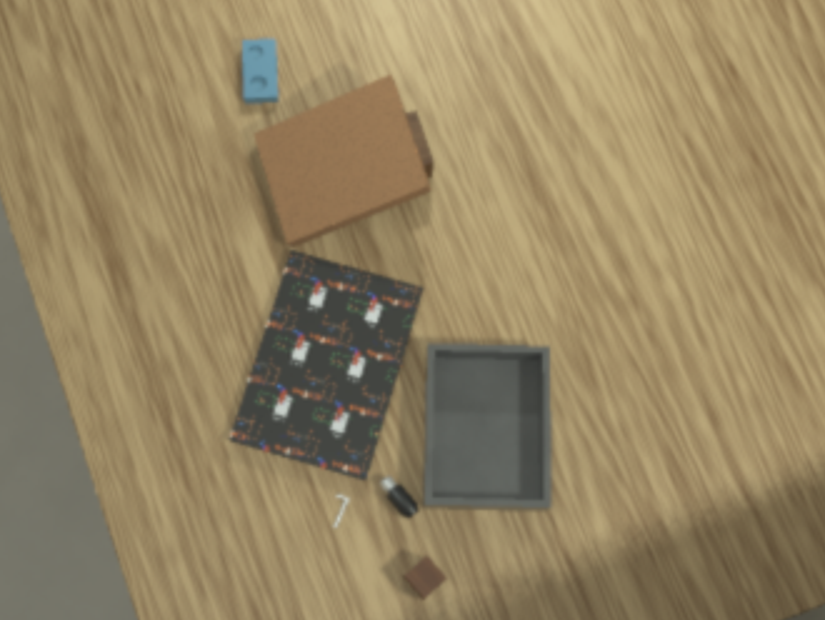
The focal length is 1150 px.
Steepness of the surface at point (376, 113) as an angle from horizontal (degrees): 18
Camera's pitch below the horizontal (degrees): 73
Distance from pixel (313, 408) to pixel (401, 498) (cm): 12.6
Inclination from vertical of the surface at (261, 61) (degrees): 87
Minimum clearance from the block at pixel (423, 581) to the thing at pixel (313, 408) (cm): 9.5
